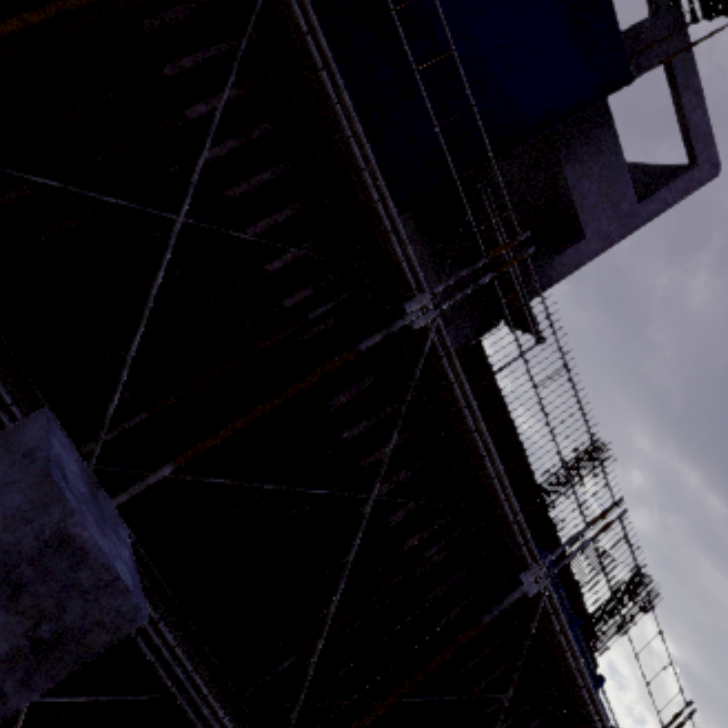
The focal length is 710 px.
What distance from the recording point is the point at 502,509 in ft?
31.4

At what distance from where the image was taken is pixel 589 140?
16.0 m

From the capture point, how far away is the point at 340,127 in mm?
7167

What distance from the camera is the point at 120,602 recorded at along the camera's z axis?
2384mm

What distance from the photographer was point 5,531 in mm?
2165

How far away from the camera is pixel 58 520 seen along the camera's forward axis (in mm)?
2220

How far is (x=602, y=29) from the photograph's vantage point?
1318 cm

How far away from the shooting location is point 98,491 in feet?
9.13

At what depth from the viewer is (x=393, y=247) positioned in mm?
7242
